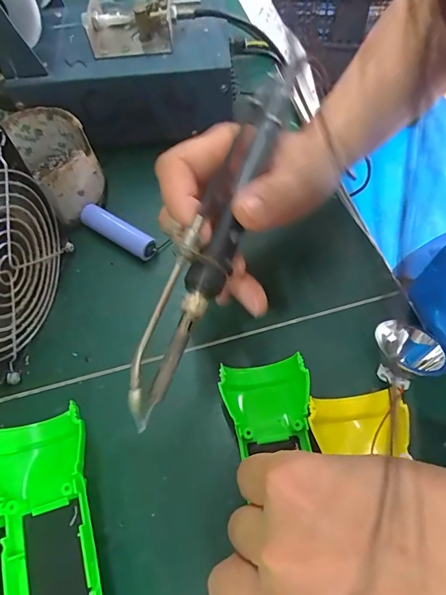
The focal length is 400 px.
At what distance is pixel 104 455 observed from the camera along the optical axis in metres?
0.242

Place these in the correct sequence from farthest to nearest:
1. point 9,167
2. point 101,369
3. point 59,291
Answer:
point 59,291 → point 101,369 → point 9,167

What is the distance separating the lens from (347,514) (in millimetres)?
140

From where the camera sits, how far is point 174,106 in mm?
331

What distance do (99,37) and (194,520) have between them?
14.20 inches

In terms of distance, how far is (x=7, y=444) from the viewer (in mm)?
220

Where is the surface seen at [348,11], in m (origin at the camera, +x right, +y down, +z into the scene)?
(0.334, -0.762, 1.075)

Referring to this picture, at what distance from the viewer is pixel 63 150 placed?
34.9 centimetres

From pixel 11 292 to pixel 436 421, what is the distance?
0.272m

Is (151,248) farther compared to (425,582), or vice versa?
(151,248)

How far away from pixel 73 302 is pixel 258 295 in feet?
0.496

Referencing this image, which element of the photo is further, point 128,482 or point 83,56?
point 83,56

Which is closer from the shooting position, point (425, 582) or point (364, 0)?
point (425, 582)

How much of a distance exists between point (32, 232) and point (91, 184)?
7.7 centimetres

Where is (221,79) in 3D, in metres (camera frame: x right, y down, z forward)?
(-0.001, -0.170, 0.315)

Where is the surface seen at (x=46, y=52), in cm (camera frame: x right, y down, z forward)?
(-14.0, -19.4, 32.0)

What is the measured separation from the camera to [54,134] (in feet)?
1.097

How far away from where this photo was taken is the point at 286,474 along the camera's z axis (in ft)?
0.500

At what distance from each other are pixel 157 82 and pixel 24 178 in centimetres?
13.7

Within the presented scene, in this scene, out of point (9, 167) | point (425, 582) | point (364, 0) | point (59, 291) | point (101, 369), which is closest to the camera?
point (425, 582)

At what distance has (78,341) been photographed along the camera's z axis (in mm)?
285

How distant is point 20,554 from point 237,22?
1.344ft

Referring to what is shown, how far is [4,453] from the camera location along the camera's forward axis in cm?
21.8
